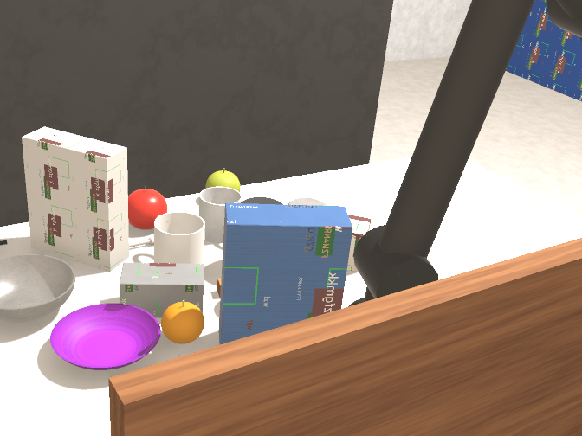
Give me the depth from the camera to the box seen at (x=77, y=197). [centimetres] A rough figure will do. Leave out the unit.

118

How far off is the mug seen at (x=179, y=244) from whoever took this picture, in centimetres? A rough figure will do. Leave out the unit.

117

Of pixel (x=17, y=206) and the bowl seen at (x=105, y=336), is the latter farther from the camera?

no

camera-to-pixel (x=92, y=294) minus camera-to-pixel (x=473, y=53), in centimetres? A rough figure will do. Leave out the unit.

26

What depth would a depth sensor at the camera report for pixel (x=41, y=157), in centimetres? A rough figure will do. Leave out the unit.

118

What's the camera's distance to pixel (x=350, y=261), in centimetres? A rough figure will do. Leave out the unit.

129

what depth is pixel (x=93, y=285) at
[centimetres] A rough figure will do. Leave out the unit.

119

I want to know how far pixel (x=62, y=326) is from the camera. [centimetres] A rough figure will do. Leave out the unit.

105

